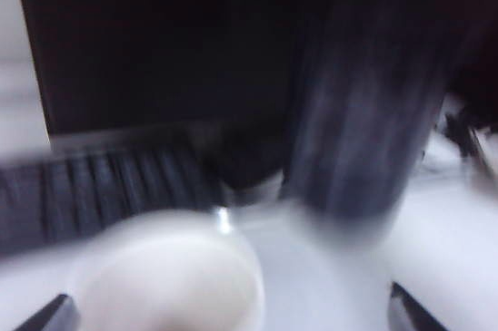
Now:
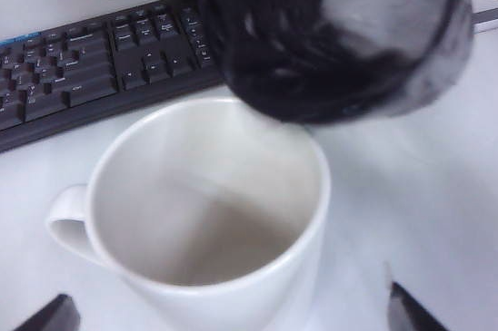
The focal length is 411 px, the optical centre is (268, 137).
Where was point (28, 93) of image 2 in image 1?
out of view
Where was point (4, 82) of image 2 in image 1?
out of view
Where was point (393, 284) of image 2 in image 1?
on the gripper
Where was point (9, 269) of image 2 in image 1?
out of view
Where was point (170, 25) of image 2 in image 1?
[106, 169]
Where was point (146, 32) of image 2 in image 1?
[82, 173]
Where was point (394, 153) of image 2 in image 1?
[303, 301]
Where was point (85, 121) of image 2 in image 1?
[4, 258]
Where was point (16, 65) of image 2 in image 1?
out of view
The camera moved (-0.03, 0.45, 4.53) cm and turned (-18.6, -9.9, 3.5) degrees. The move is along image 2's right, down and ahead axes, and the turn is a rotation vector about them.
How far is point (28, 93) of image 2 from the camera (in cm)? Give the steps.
Same point in image 1: out of view, so can't triangulate
Depth ≈ 33.3 cm
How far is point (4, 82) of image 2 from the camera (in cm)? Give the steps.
Same point in image 1: out of view, so can't triangulate
Depth ≈ 34.5 cm
